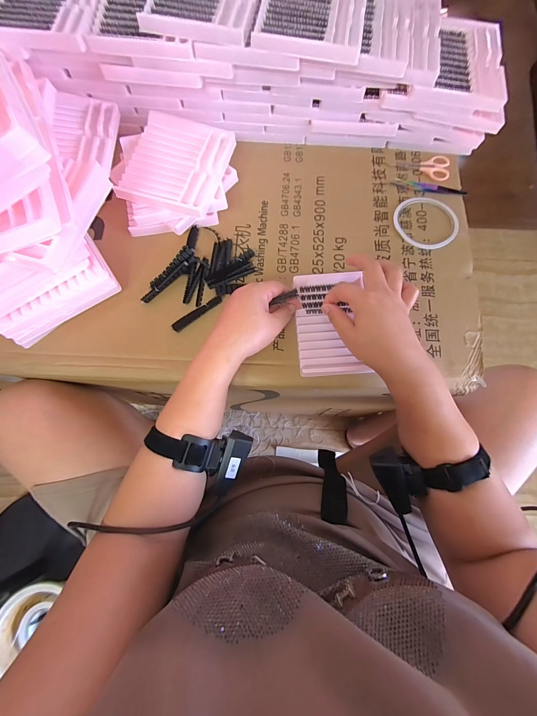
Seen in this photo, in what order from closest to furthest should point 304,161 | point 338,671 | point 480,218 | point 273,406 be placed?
point 338,671 → point 304,161 → point 273,406 → point 480,218

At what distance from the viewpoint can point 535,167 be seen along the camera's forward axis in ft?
3.79

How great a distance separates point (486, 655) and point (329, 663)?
3.86 inches

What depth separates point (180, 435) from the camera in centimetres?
30.7

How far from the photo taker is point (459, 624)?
0.20m

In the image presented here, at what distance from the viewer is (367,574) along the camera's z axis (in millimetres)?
248

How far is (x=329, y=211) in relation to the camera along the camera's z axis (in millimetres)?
453

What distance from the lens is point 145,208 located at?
1.330 ft

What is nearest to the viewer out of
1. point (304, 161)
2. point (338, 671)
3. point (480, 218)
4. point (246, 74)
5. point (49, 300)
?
point (338, 671)

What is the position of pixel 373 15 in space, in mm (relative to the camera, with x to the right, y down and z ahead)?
(142, -462, 388)

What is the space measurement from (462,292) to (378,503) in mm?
321

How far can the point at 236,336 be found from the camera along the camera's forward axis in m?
0.32

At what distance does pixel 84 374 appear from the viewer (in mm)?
388

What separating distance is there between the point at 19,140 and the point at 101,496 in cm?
38.5

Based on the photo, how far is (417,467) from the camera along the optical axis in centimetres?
30.9

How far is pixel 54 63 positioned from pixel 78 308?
0.35 metres

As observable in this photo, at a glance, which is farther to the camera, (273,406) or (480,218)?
(480,218)

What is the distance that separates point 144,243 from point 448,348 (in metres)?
0.46

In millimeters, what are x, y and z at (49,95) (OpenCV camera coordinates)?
(-298, -357, 392)

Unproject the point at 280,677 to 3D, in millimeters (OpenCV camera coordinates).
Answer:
(7, 200, 180)

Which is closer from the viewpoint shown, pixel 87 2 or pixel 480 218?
pixel 87 2

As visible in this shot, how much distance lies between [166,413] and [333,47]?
1.576ft

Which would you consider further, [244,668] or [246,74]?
[246,74]
